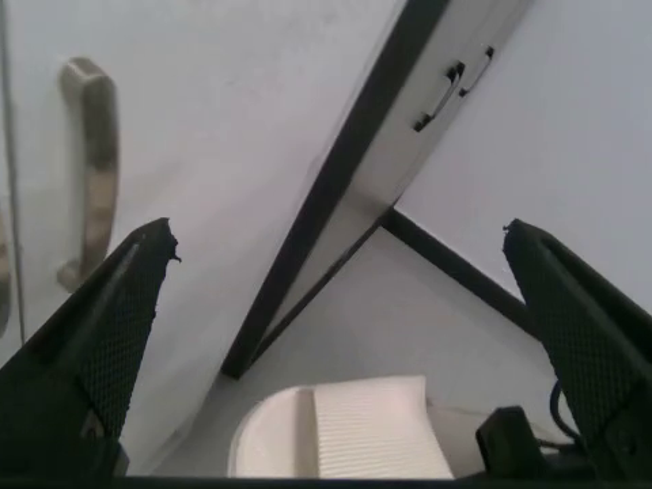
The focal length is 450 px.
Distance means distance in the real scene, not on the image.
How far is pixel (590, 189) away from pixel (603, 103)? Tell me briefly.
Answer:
Straight line: 0.195 m.
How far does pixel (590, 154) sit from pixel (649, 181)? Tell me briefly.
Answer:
Around 0.135 m.
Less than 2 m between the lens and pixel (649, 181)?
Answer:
Yes.
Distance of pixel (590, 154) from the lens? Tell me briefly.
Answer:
It's roughly 1.017 m from the lens.
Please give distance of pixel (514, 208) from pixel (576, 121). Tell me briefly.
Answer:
My estimate is 0.241 m.
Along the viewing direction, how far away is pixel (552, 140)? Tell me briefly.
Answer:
1.025 m, roughly.
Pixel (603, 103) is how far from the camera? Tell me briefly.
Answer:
0.952 m.
